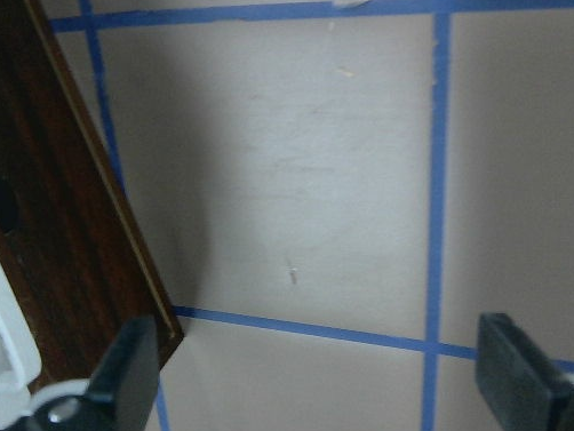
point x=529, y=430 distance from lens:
116 millimetres.
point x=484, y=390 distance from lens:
142 millimetres.
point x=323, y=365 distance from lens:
428 millimetres.
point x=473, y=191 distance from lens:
339 millimetres.
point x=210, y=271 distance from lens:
423 millimetres.
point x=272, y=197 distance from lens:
381 millimetres.
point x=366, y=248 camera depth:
376 millimetres.
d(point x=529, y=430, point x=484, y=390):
26 millimetres.
